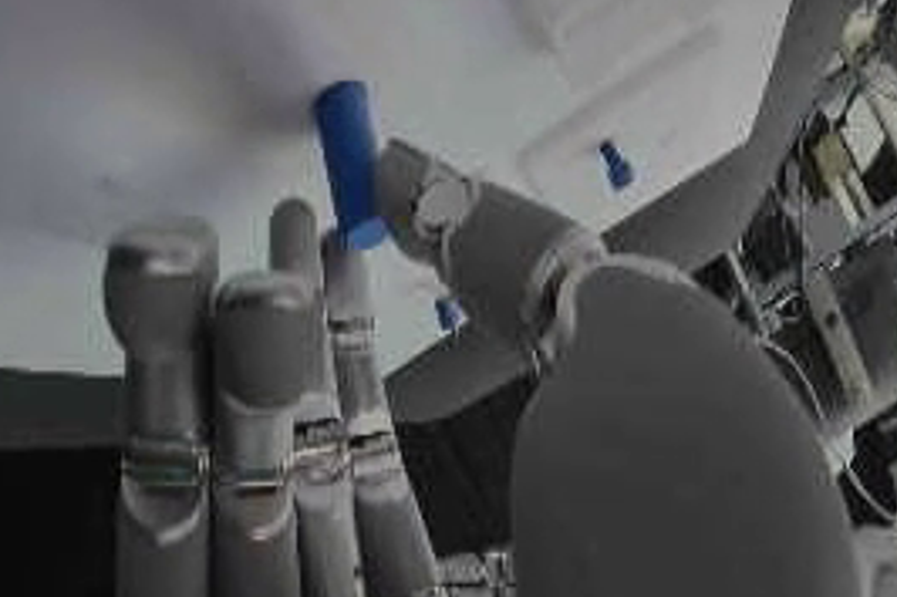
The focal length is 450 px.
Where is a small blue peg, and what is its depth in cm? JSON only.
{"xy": [345, 156], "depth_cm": 12.0}
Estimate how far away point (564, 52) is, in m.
0.159
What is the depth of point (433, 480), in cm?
170.5
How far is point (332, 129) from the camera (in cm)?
12.3
